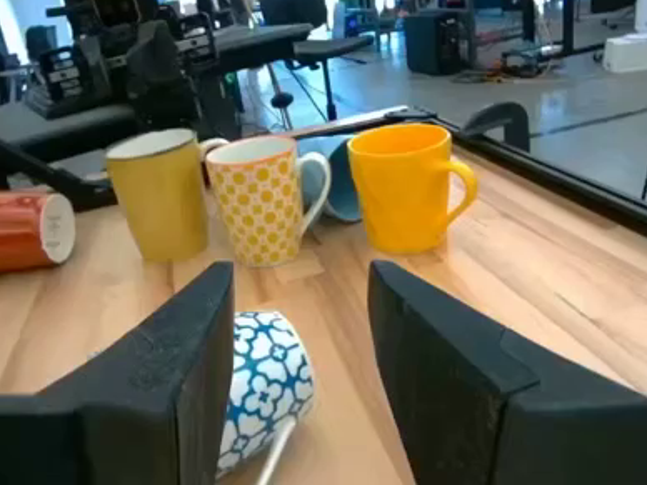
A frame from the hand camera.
Would the wooden board at x=624, y=307 be right of centre in a horizontally flipped copy of this image? no
If the goal is to get the wooden board at x=624, y=307 farther from the photo's vertical midline, should I tap its left or right side? left
